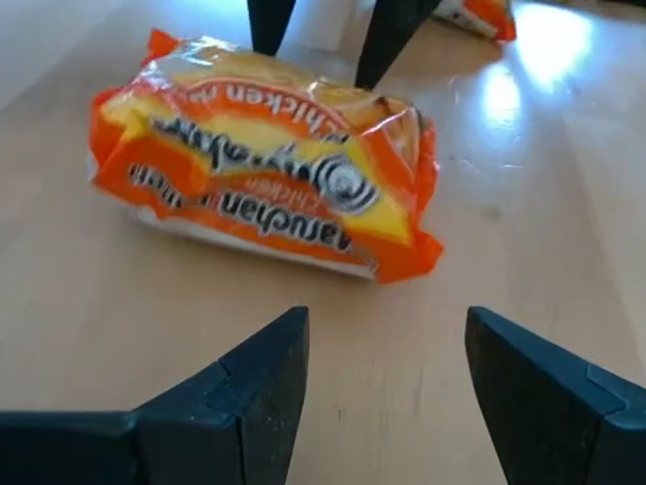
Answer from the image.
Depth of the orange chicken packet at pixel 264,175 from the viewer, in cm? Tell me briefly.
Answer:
Around 14.8 centimeters.
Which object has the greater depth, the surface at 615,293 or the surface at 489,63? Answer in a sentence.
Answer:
The surface at 489,63, it's more distant.
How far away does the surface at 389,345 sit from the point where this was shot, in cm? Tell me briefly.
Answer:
Around 15.4 centimeters.
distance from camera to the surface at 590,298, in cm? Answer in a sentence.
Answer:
That's 17.5 centimeters.
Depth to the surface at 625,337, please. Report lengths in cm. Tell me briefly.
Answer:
About 16.5 centimeters from the camera.
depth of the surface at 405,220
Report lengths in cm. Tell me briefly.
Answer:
Close to 14.5 centimeters.
